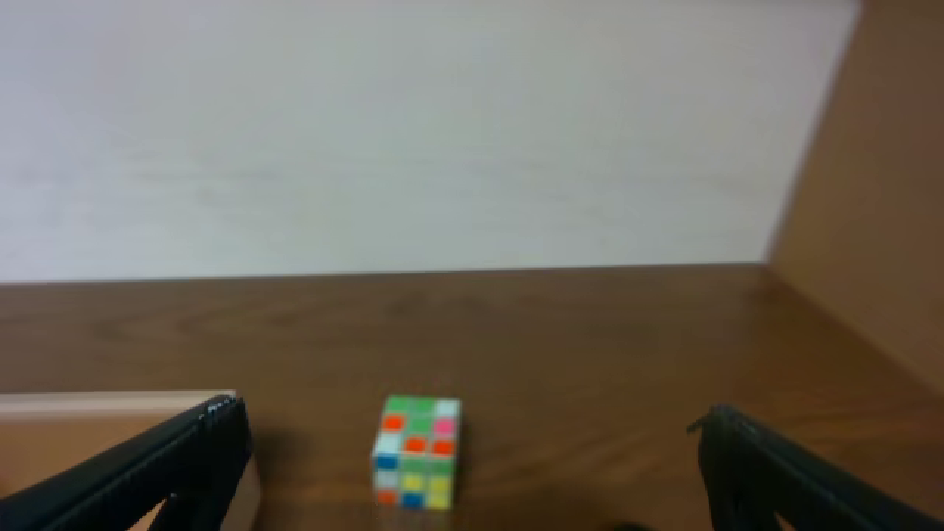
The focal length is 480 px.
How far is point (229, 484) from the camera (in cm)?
9.1
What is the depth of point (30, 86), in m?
0.515
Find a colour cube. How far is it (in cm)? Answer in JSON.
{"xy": [418, 437], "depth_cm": 33.5}
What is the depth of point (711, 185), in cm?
66.8
